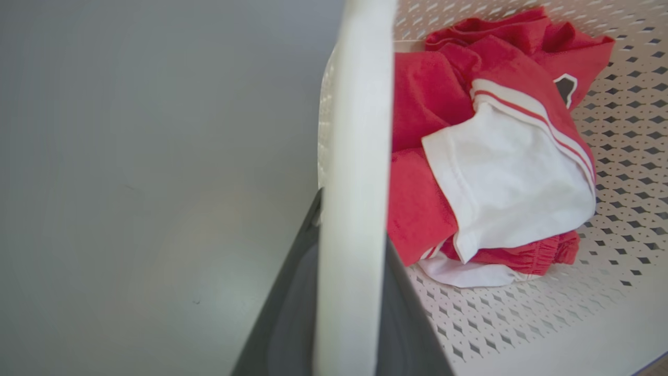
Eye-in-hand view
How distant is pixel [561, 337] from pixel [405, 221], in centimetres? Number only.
12.3
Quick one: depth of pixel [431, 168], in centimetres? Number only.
13.9
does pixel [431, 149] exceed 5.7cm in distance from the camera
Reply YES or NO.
YES
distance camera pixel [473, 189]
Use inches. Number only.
5.5
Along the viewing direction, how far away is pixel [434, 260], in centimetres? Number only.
18.2
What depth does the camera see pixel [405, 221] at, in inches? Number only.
5.6
